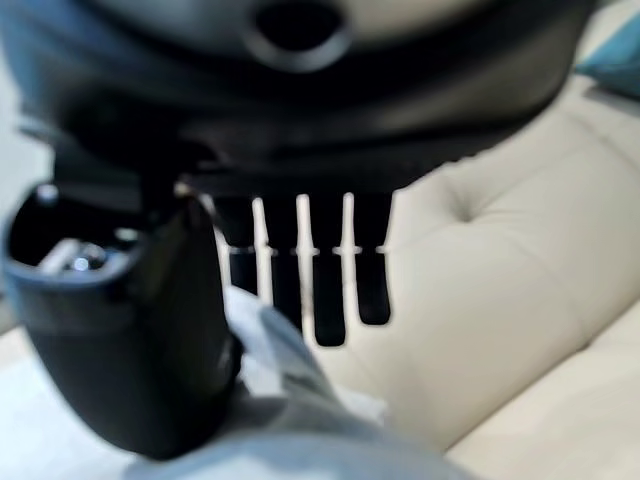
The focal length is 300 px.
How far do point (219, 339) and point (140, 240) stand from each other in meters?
0.038

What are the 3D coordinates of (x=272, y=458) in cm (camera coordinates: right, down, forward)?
(-1.3, 5.8, 8.4)

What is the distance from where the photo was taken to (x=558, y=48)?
50mm

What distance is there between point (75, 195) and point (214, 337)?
0.047 m

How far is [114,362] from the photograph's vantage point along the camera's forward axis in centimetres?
6.7

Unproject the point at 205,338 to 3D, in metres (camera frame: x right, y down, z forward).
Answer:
(-0.030, 0.024, 0.081)

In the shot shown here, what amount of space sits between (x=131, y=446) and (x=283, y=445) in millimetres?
41

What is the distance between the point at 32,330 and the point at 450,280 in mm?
337

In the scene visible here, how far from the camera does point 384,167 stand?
2.77 inches

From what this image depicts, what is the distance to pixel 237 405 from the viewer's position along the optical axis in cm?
9.5

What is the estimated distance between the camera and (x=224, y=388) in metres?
0.092

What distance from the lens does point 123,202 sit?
60 mm

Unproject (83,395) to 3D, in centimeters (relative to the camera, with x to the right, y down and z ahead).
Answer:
(-5.6, 3.4, 7.1)

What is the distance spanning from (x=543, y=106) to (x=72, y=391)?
0.397 feet

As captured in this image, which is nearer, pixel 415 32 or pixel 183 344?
pixel 415 32

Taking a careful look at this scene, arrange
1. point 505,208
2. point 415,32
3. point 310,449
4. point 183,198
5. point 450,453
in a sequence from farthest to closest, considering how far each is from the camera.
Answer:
point 505,208, point 450,453, point 310,449, point 183,198, point 415,32

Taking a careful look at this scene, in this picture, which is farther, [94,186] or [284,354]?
[284,354]

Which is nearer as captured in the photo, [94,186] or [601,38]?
[94,186]

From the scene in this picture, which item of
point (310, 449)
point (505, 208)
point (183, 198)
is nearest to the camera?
point (183, 198)

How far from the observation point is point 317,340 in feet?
0.398

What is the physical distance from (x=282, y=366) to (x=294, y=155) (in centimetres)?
7.2

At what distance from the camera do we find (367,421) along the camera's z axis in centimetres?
10.1

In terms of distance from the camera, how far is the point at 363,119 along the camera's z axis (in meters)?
0.053
